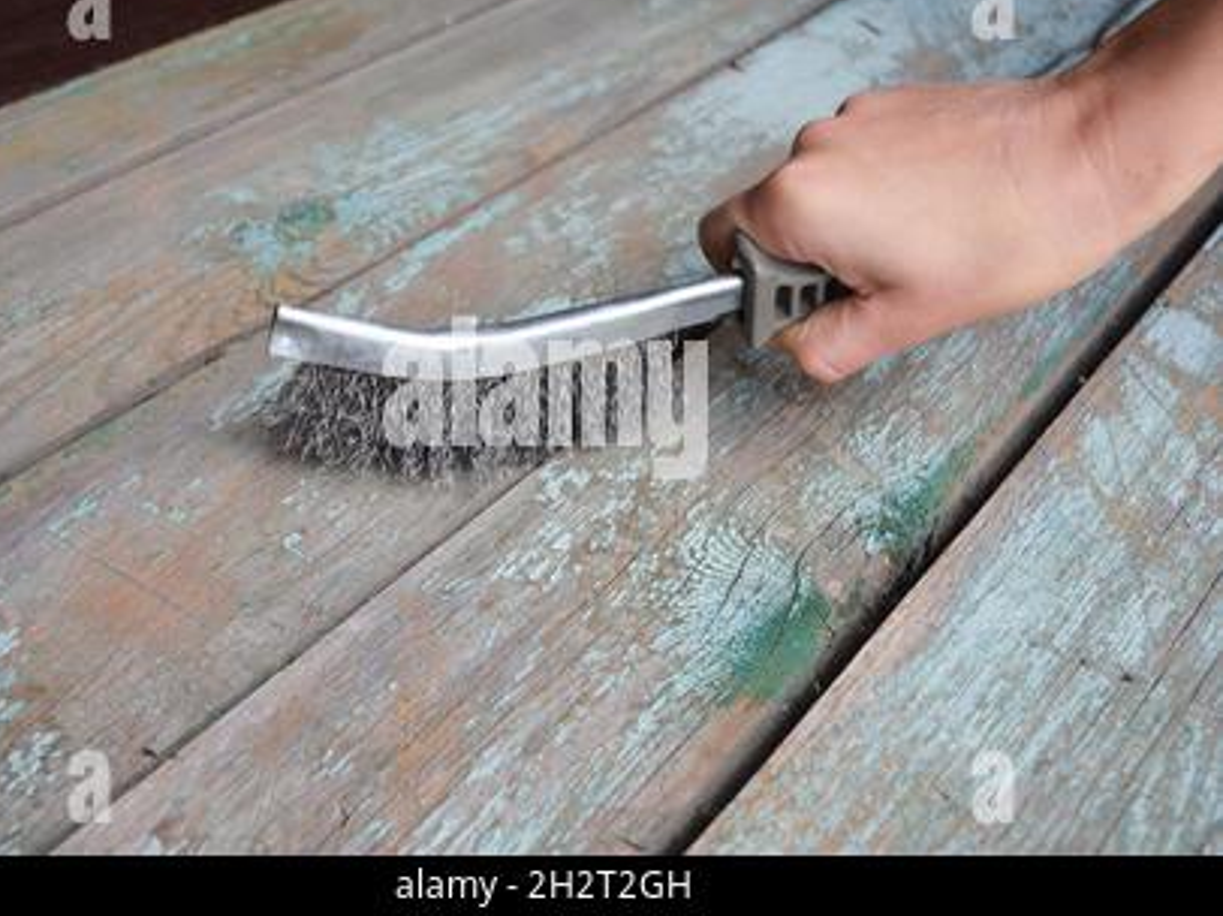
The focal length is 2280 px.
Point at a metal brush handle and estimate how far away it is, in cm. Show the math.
Pixel: (588, 323)
Endpoints: (275, 354), (835, 287)
Size in the image = √((835 − 275)² + (354 − 287)²) = 564 px
Physical size ≈ 14.0 cm
Depth = focal length × physical size ÷ size in the image = 2280 × 14.0 ÷ 564 = 56.6 cm
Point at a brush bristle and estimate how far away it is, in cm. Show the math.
Pixel: (362, 399)
Endpoints: (266, 426), (679, 387)
Size in the image = √((679 − 266)² + (426 − 387)²) = 415 px
Physical size ≈ 10.5 cm
Depth = focal length × physical size ÷ size in the image = 2280 × 10.5 ÷ 415 = 57.7 cm
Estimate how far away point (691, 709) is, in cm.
52.2
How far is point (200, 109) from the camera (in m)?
0.715
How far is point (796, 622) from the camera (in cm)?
54.2
